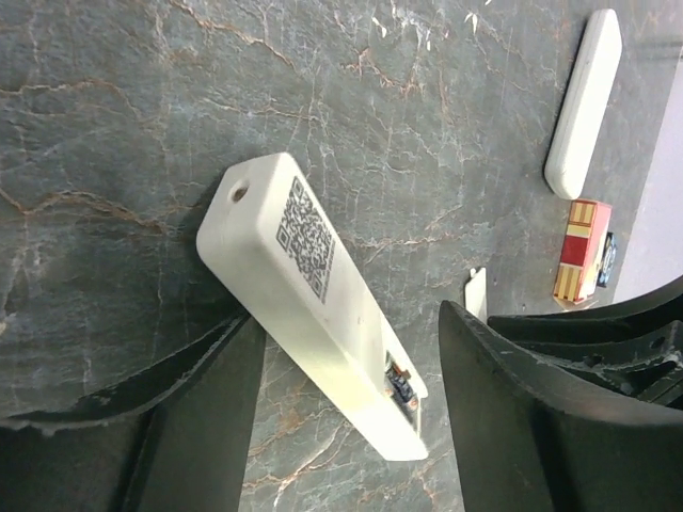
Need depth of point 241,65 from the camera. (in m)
0.131
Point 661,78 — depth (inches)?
23.8
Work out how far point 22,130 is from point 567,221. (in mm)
401
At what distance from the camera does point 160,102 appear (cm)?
11.6
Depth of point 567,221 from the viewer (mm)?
398
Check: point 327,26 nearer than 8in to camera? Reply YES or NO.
YES
